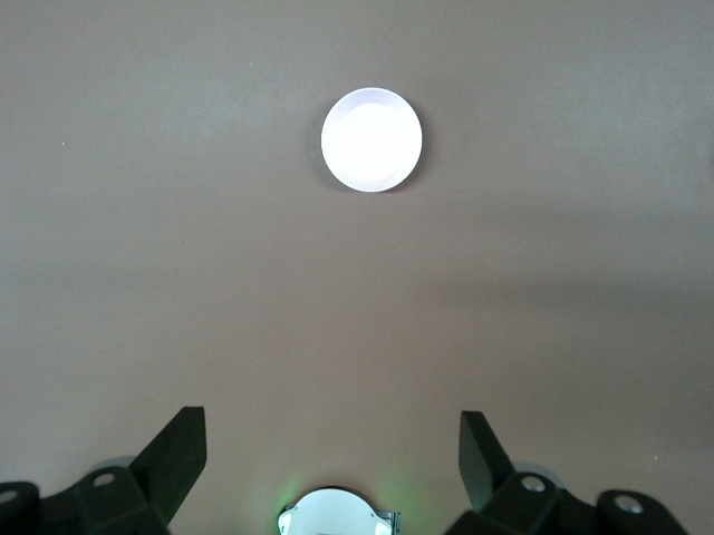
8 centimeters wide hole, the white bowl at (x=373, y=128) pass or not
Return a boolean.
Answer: False
